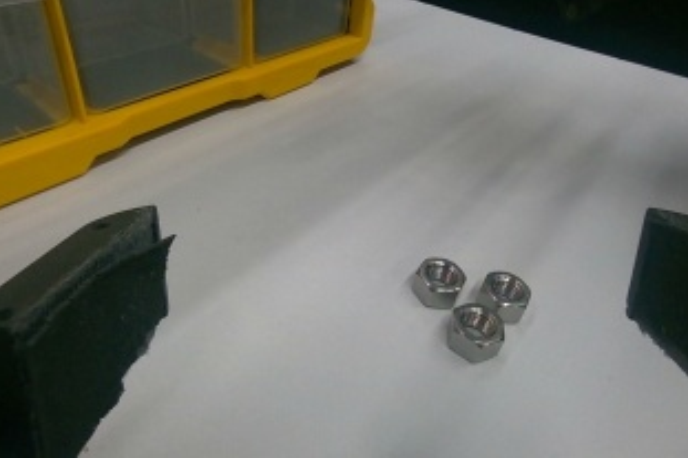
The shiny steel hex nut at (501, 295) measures 0.8 in across.
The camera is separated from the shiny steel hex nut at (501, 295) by 8.4 in.
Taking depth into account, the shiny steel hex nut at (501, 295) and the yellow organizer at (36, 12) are 9.8 in apart.
